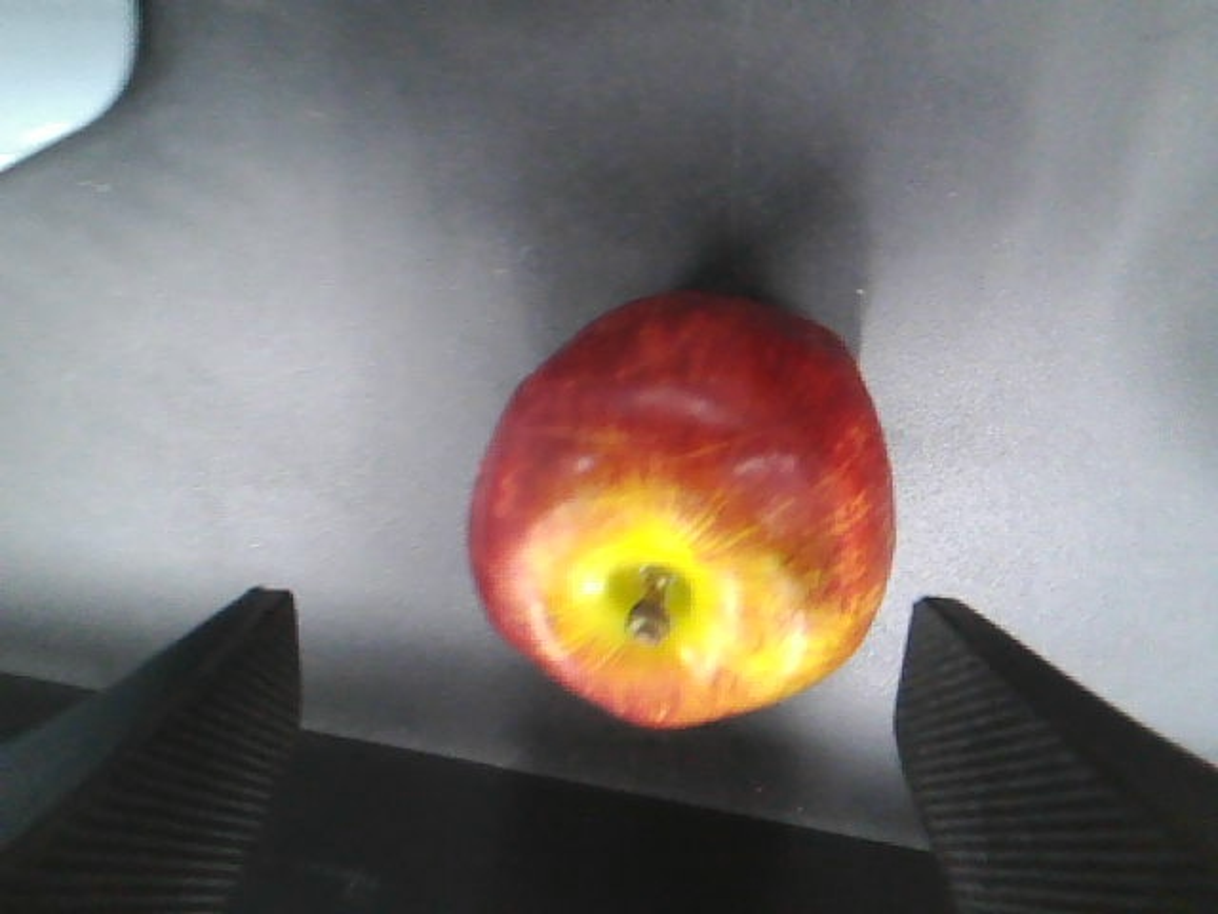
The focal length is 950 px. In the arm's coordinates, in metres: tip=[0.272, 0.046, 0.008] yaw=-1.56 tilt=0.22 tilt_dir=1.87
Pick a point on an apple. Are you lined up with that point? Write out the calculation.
Apple: at (682, 505)
Where the gripper would land: (645, 564)
Error right in the image ~ 0.005 m
Error up in the image ~ 0.011 m
Image right, in the arm's axes = (cos(yaw), sin(yaw)) = (cos(-1.56), sin(-1.56)) = (0.011, -1.000)
Image up, in the arm's axes = (-sin(yaw), cos(yaw)) = (1.000, 0.011)
Move = error right * image right + error up * image up = 0.005 * (0.011, -1.000) + 0.011 * (1.000, 0.011) = (0.011, -0.005) m
New position = tip + move = (0.272, 0.046) + (0.011, -0.005) = (0.283, 0.041) m
Distance to move = sqrt(0.011**2 + (-0.005)**2) = 0.012 m
Lined up (within 0.02 m)? 0.012 < 0.02, so yes
